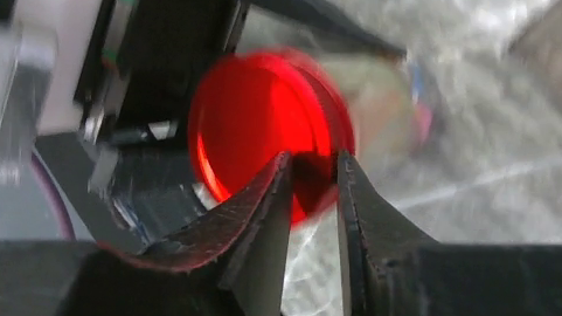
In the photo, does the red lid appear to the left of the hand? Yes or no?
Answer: Yes
